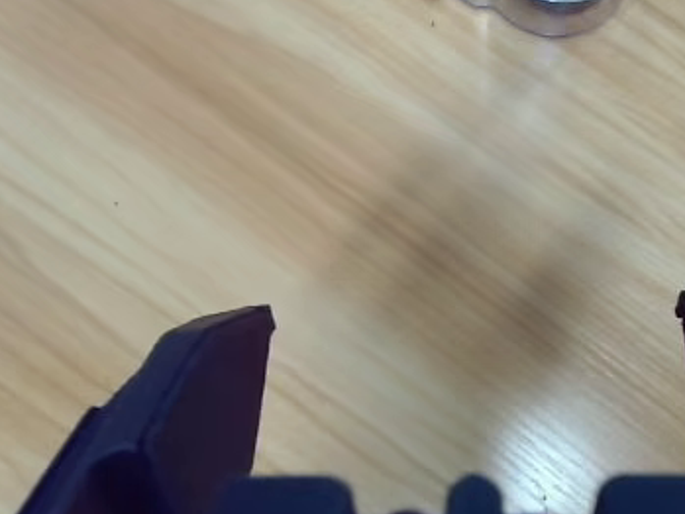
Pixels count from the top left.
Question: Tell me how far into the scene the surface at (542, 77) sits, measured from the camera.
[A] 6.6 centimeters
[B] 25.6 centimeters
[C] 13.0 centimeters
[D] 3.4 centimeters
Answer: B

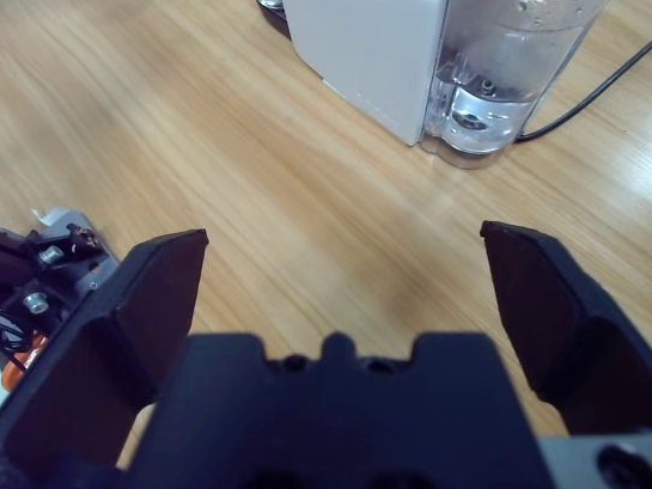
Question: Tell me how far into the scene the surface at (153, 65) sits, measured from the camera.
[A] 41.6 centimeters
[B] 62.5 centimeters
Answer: A

